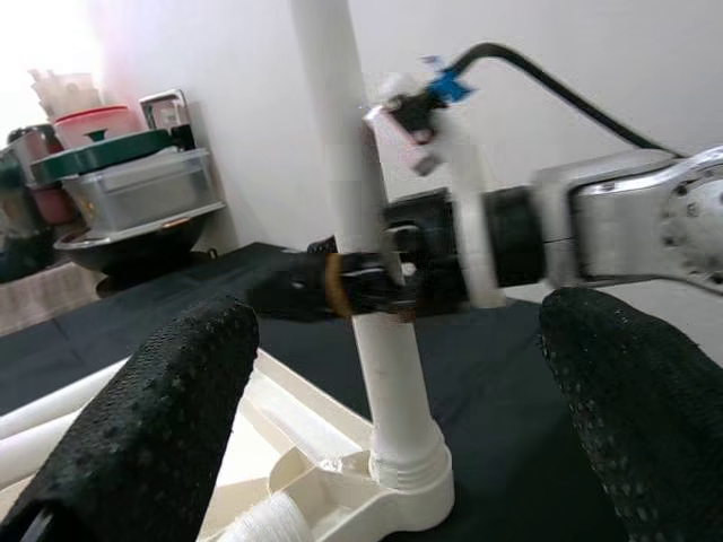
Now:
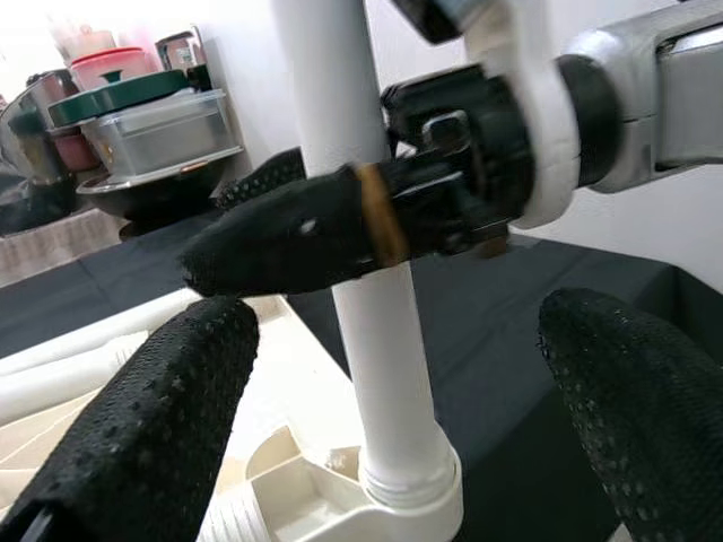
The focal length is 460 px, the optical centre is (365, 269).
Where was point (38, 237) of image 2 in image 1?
[12, 291]
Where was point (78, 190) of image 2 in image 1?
[56, 245]
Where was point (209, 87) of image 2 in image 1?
[192, 146]
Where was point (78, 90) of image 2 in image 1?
[62, 147]
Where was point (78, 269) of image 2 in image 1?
[53, 328]
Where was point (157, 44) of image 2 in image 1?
[142, 104]
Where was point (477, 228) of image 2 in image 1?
moved
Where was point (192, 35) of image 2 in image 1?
[177, 98]
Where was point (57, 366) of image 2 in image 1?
[30, 438]
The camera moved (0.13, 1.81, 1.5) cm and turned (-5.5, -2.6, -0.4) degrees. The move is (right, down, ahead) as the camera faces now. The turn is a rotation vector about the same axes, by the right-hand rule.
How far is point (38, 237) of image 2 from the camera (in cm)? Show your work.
Match in image 1: (12, 291)
Lens distortion: small
Corrected for the turn = (12, 291) rotated by (5.5, 2.6, 0.4) degrees = (44, 244)
Disparity in y = 244 − 237 = 7 px, too small to triangulate
Depth ≈ 101.4 cm
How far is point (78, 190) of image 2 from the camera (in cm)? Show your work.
Match in image 1: (56, 245)
Lens distortion: small
Corrected for the turn = (56, 245) rotated by (5.5, 2.6, 0.4) degrees = (83, 200)
Disparity in y = 200 − 190 = 10 px
Pixels from centre = 200 − 269 = -69 px
Depth = (focal length × move down − pixels from centre × move ahead) / disparity = (460 × 1.81 − (-69) × 1.5) / 10 = (832.6 − (-103.5)) / 10 = 936.1 / 10 = 93.6 cm
